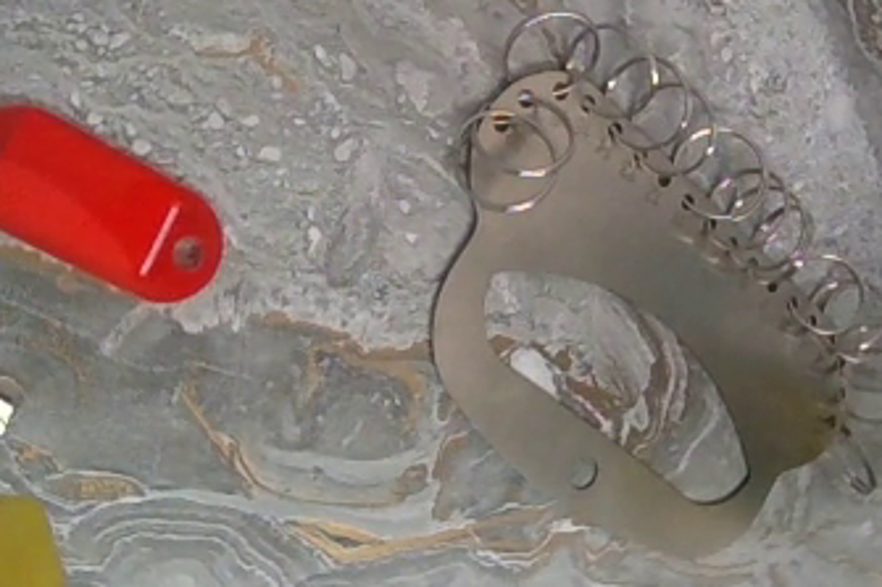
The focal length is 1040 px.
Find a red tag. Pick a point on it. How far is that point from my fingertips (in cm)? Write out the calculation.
Where the fingertips would meet: at (559, 556), depth: about 9.3 cm
Red tag: at (53, 185), depth: about 17.7 cm
Forward = object depth - fingertip depth = 17.7 - 9.3 = 8.4 cm
Right of the fingertips: about -8.6 cm
Down from the fingertips: about -3.2 cm
Total distance = sqrt(forward^2 + right^2 + down^2) = sqrt(8.4^2 + (-8.6)^2 + (-3.2)^2) = 12.4 cm
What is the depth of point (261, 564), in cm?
20.7
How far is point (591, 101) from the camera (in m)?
0.25
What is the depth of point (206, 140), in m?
0.20
